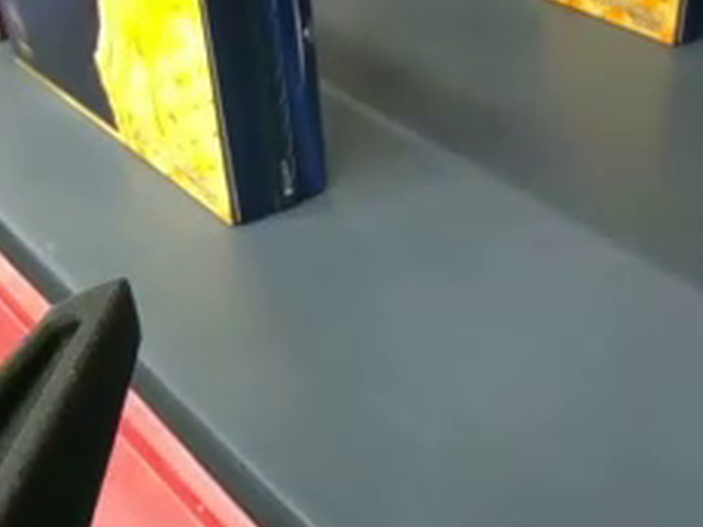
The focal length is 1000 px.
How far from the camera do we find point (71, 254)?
0.320 m

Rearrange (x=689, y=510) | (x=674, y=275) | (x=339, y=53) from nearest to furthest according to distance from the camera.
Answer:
(x=689, y=510)
(x=674, y=275)
(x=339, y=53)

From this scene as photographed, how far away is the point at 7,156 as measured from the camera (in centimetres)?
37.0

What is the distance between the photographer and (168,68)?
31.4 centimetres

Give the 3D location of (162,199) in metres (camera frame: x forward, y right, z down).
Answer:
(0.343, -0.062, -0.021)

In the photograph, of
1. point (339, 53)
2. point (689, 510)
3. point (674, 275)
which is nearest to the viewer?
point (689, 510)

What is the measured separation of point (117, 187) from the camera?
1.147 ft

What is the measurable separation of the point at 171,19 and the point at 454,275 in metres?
0.110

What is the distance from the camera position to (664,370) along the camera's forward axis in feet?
0.868

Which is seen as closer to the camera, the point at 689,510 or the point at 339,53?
the point at 689,510

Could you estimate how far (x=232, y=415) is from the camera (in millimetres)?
260

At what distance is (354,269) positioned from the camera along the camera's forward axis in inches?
12.09

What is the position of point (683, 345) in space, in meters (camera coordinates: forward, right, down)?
(0.272, 0.094, 0.023)

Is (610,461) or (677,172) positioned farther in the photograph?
(677,172)

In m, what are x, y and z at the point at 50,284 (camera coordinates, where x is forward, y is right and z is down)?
(0.314, -0.090, 0.007)

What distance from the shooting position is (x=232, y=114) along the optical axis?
0.301 metres

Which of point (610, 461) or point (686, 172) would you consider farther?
point (686, 172)

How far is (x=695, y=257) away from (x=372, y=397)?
115 millimetres

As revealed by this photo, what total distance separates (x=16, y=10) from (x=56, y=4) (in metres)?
0.044

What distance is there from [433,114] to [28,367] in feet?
0.942

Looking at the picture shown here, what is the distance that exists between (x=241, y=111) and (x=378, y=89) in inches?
4.16

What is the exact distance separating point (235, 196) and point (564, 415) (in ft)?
0.415

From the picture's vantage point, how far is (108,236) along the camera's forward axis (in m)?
0.327
